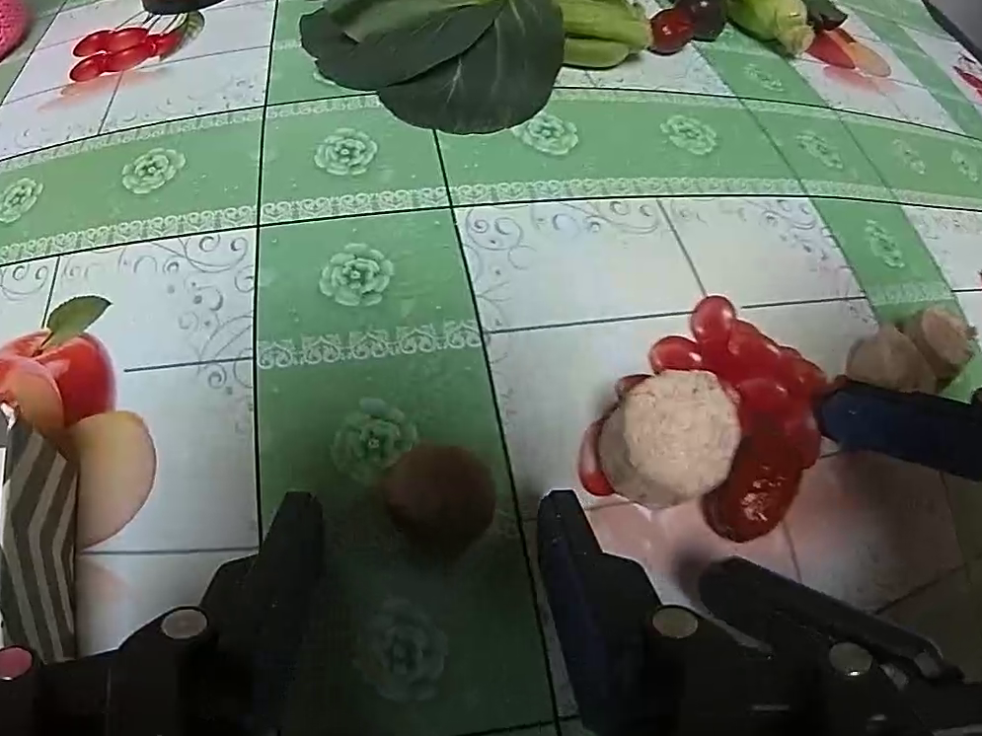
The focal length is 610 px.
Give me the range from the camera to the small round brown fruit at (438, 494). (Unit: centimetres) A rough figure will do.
13 cm
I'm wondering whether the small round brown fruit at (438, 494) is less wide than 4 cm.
yep
